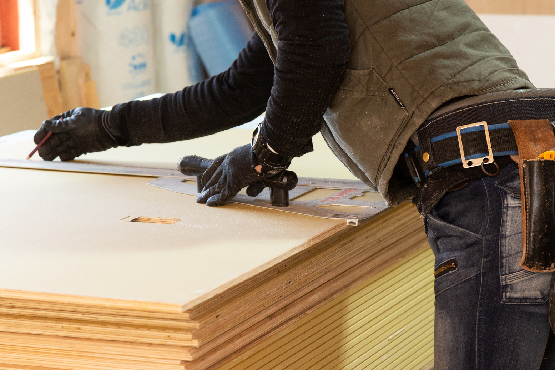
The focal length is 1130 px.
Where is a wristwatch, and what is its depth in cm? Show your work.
Position in the image: (267, 153)
Opposite edges: (253, 130), (282, 169)
Size in pixels = √((282 − 253)² + (169 − 130)²) = 49 px
Real size ≈ 8.6 cm
Depth = focal length × real size / size in pixels = 1130 × 8.6 / 49 = 198.3 cm
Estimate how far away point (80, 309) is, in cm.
166.0
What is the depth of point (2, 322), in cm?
171.6
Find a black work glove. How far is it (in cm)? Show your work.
Position in the image: (75, 134)
Opposite edges: (34, 142), (107, 127)
Size in pixels = √((107 − 34)² + (142 − 127)²) = 75 px
Real size ≈ 16.2 cm
Depth = focal length × real size / size in pixels = 1130 × 16.2 / 75 = 244.1 cm
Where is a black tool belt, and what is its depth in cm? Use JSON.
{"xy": [479, 136], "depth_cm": 179.9}
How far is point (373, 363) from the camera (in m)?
2.185
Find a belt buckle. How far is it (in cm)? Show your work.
Position in the image: (488, 146)
Opposite edges: (474, 123), (477, 166)
Size in pixels = √((477 − 474)² + (166 − 123)²) = 43 px
Real size ≈ 6.8 cm
Depth = focal length × real size / size in pixels = 1130 × 6.8 / 43 = 178.7 cm
